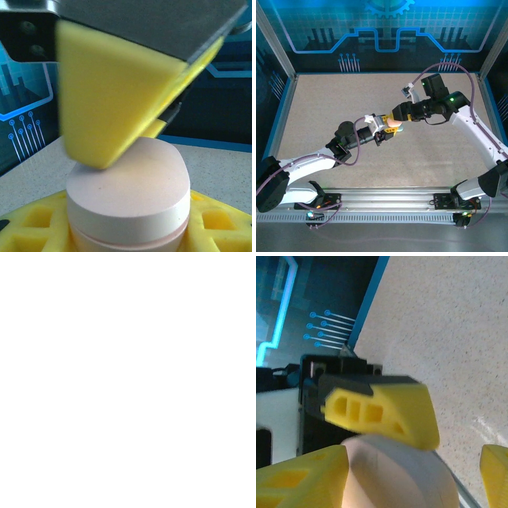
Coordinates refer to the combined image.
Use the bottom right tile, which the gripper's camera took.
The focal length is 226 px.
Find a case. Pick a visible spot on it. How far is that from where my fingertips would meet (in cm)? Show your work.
Where the fingertips would meet: pixel (413, 455), depth ≈ 9.3 cm
Case: pixel (398, 473), depth ≈ 8.3 cm
Ahead = object depth − fingertip depth = 8.3 − 9.3 = -1.0 cm
Right of the fingertips ≈ -0.6 cm
Down from the fingertips ≈ 0.3 cm
Distance = √(ahead² + right² + down²) = √((-1.0)² + (-0.6)² + 0.3²) = 1.2 cm
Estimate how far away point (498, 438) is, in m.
0.349
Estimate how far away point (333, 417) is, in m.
0.120
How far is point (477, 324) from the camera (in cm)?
39.8
